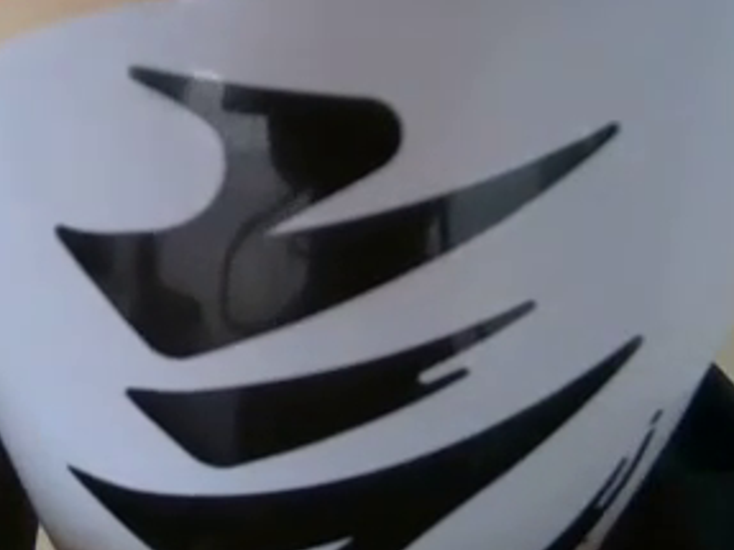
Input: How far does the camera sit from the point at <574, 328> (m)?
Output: Around 0.064 m.
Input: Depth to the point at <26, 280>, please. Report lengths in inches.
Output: Around 2.4 in.
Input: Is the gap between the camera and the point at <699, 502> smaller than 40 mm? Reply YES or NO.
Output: NO
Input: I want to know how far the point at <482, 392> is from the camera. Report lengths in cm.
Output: About 6.4 cm from the camera.
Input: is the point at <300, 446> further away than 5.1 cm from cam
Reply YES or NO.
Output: YES
